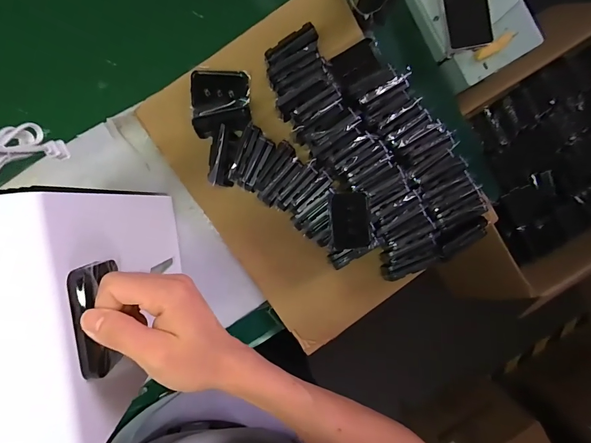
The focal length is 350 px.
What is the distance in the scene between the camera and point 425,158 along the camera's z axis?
21.03 inches

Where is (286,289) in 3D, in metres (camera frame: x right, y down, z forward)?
(-0.016, 0.117, 0.595)

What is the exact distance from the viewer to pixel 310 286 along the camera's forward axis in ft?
1.964

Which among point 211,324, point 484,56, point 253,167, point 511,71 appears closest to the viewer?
point 211,324

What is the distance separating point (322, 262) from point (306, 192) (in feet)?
0.447

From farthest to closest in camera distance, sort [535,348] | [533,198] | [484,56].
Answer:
[535,348]
[533,198]
[484,56]

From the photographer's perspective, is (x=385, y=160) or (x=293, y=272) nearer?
(x=385, y=160)

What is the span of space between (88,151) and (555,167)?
934mm

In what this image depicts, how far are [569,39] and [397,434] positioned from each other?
0.798m

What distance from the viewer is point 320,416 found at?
29.9 cm

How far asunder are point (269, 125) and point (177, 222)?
0.717 feet

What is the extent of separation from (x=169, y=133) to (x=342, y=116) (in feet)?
0.902

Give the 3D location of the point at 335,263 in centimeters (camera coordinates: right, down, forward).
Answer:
(6.2, 6.4, 53.1)

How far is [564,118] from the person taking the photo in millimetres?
756

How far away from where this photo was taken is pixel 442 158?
0.534 m

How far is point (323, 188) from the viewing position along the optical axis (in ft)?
1.724

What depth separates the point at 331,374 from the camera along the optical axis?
158.6 centimetres

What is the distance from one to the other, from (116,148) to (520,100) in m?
0.838

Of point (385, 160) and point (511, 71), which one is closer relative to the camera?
point (385, 160)

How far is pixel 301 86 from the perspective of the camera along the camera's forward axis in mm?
511

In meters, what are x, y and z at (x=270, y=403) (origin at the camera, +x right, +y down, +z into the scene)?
(-0.021, 0.152, 0.289)

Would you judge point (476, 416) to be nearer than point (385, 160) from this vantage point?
No

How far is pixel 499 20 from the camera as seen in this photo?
57.8cm
